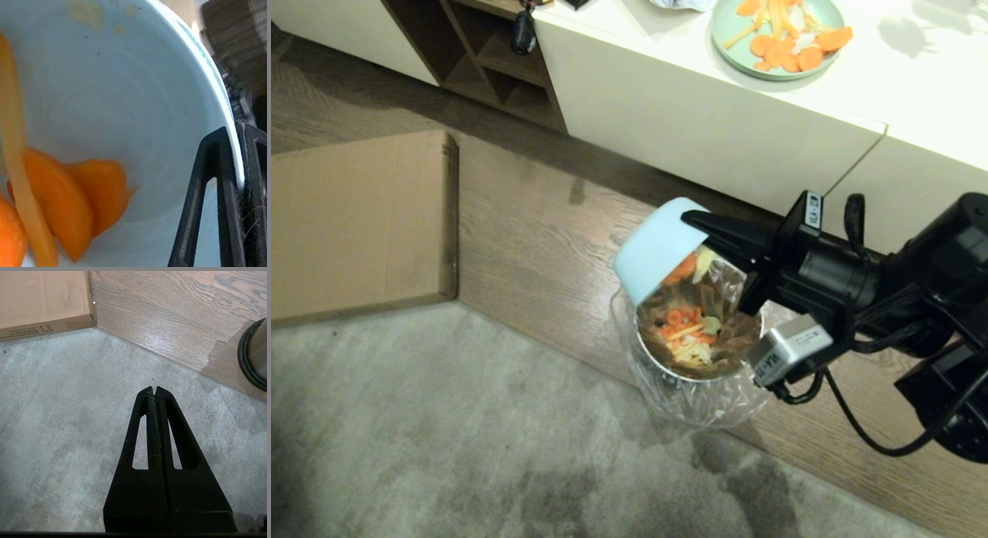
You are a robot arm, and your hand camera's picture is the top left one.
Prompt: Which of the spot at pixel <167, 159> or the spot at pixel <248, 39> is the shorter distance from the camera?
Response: spot at pixel <167, 159>

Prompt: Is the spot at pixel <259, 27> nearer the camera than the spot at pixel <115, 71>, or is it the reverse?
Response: spot at pixel <115, 71>

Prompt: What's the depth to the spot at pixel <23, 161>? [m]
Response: 0.174

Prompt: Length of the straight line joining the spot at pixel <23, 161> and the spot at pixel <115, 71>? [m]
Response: 0.054

